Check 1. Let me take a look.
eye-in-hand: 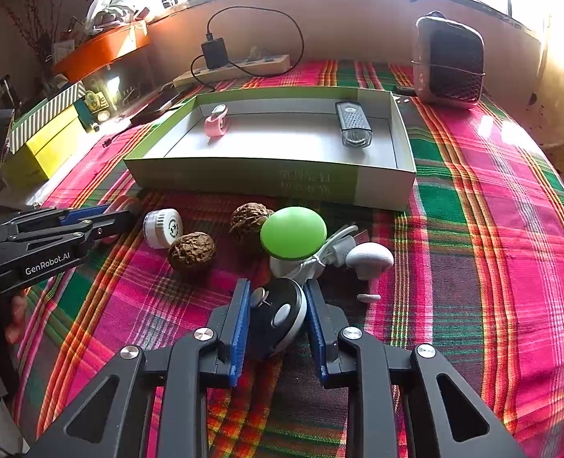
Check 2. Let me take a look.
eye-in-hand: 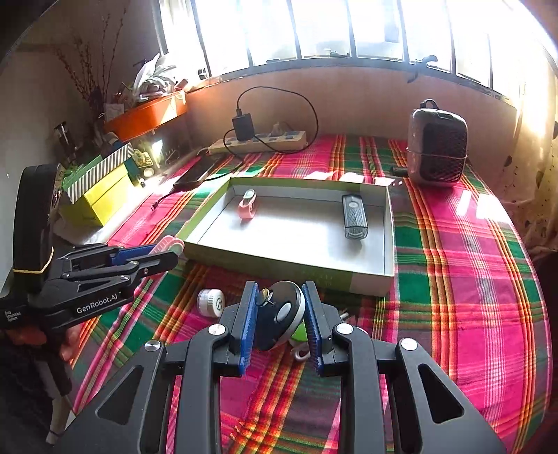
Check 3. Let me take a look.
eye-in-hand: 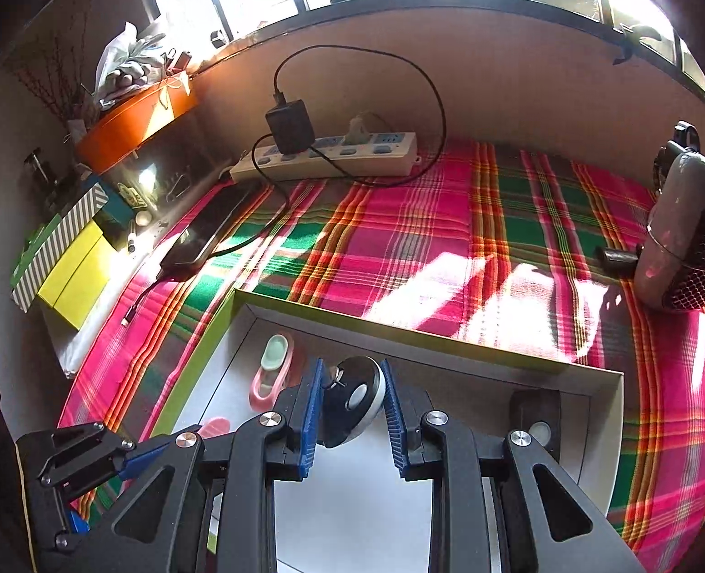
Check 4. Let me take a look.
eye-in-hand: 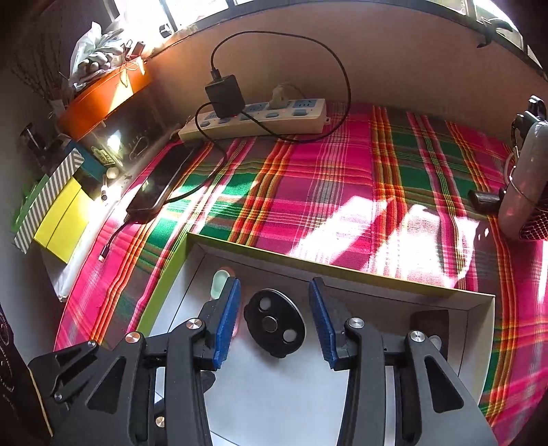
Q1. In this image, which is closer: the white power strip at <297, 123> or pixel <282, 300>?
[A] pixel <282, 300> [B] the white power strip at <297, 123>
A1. A

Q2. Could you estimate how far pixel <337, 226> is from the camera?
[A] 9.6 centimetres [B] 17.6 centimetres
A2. B

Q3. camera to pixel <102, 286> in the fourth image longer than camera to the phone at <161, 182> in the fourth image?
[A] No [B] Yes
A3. A

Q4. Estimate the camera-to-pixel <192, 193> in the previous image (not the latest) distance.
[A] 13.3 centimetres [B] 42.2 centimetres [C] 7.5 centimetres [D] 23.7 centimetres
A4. B

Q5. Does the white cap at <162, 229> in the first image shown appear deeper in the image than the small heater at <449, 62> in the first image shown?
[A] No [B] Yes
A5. A

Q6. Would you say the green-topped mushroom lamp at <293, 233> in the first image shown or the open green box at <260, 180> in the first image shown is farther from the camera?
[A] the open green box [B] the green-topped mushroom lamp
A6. A

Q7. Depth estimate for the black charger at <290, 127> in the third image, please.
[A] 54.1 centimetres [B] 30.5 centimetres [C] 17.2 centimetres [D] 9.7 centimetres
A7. B

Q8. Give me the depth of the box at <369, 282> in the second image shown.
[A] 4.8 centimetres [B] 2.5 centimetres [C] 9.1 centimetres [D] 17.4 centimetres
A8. D

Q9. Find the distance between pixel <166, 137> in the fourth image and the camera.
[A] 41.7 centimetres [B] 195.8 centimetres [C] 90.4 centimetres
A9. A

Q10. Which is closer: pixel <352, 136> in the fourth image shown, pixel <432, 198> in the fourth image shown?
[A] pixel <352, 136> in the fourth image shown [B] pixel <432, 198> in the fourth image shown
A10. B

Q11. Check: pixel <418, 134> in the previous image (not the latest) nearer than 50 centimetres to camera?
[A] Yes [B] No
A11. A

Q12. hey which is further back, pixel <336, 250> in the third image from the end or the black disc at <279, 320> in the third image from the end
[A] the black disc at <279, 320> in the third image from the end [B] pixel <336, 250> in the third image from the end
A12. B

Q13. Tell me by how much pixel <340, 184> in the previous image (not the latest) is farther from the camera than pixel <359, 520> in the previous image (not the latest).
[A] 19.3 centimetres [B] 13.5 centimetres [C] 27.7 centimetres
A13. A

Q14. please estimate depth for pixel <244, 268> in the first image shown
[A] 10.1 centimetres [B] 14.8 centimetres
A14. B

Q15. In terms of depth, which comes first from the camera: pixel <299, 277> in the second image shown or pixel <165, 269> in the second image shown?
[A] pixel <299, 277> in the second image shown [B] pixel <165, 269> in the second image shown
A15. B

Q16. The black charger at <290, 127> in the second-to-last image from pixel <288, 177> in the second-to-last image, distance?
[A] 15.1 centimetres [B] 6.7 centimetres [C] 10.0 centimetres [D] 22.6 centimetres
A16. B

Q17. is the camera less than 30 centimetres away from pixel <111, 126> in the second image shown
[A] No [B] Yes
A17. A

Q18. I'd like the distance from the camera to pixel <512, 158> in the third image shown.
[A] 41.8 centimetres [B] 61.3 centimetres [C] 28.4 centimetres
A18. C

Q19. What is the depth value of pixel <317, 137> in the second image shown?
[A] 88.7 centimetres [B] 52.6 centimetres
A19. B

